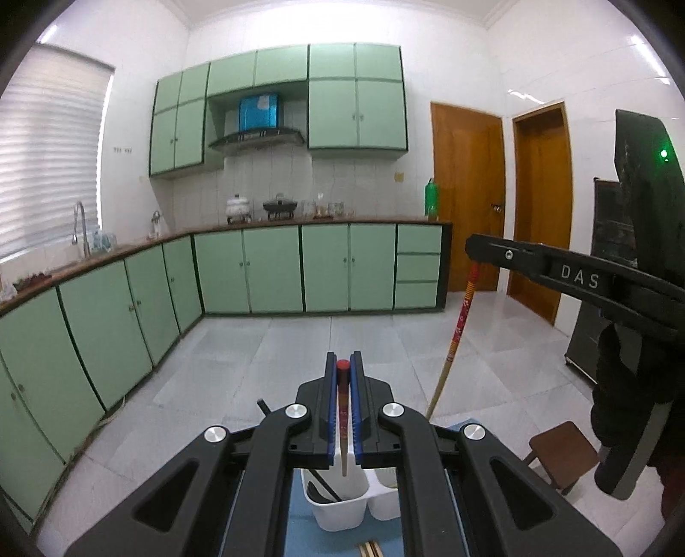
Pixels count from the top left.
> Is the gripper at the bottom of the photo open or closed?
Closed on a stick
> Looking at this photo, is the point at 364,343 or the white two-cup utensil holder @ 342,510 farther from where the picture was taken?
The point at 364,343
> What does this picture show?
A black gripper holds a stick upright over a white holder in a kitchen with green cabinets, while another device marked DAS holds a stick on the right.
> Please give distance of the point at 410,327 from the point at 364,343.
About 0.42 m
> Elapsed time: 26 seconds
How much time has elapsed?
26 seconds have elapsed.
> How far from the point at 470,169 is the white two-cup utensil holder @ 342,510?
About 2.82 m
